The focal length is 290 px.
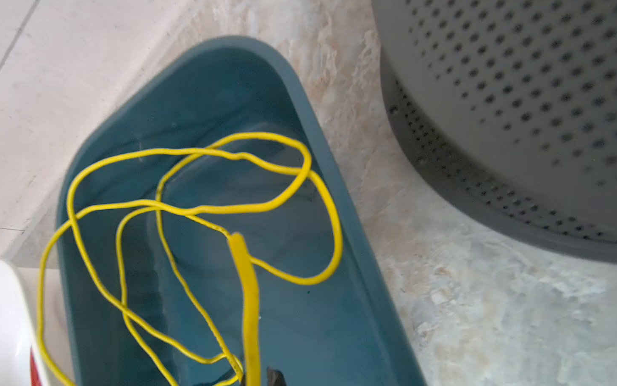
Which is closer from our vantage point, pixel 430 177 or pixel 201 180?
pixel 430 177

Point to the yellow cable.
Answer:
[250, 303]

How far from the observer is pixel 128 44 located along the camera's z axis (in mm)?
249

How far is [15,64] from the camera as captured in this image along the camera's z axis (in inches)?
7.98

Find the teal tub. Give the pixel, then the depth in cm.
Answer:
(312, 340), 15.9 cm

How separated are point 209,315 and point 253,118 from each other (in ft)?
0.411

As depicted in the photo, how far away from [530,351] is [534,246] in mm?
43

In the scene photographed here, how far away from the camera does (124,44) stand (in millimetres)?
247

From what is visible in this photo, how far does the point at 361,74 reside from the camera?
0.182 m

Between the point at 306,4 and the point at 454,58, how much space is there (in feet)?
0.445

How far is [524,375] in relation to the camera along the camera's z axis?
13.5cm

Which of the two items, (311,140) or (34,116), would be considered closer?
(311,140)

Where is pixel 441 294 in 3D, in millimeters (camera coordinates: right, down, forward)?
(64, 48, 149)

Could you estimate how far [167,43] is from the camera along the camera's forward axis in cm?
25.3

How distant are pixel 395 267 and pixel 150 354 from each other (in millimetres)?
159

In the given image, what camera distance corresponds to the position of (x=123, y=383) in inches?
5.67

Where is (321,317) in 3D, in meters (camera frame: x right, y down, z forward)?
(0.007, 0.067, 0.160)

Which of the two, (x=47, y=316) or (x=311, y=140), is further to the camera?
(x=47, y=316)

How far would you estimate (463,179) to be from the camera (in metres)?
0.154
